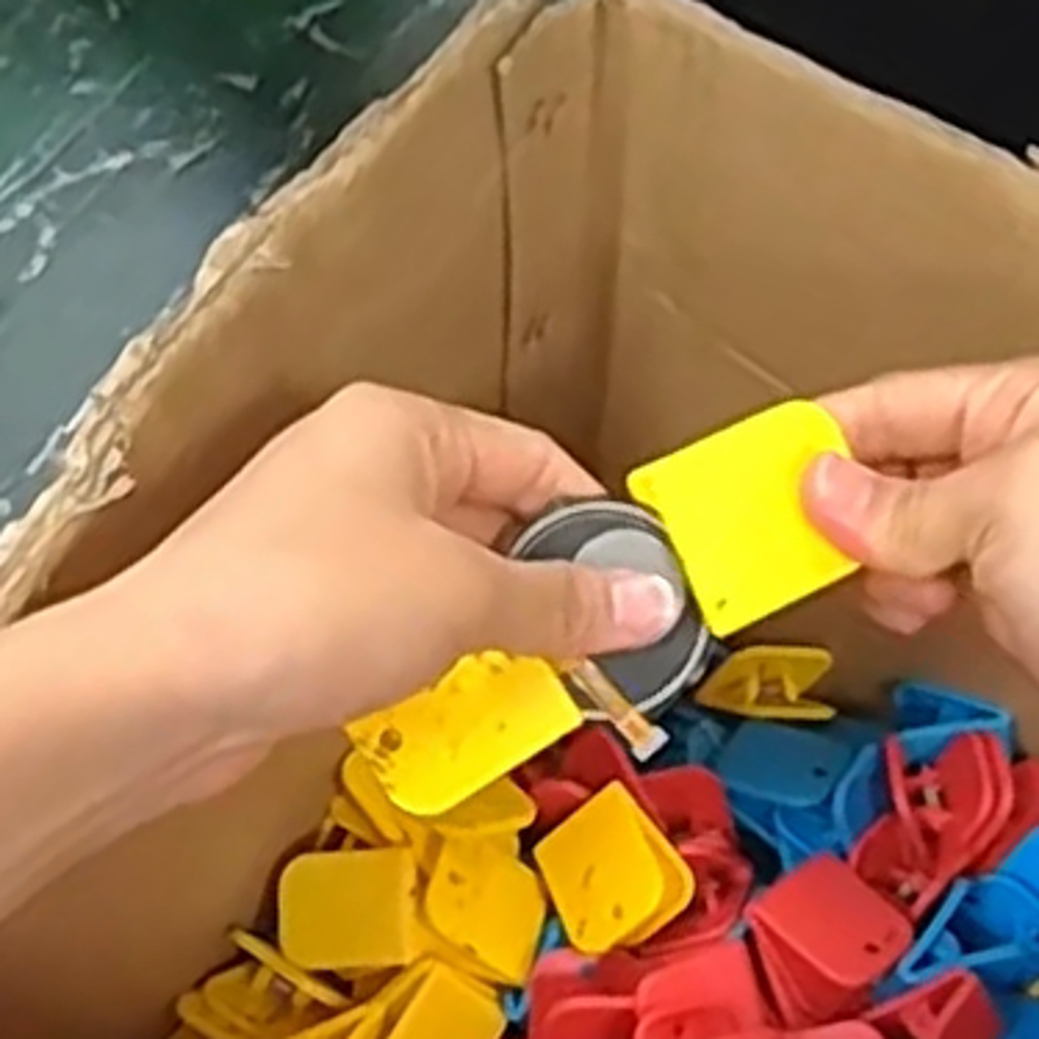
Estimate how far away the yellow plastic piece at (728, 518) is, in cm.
34.0
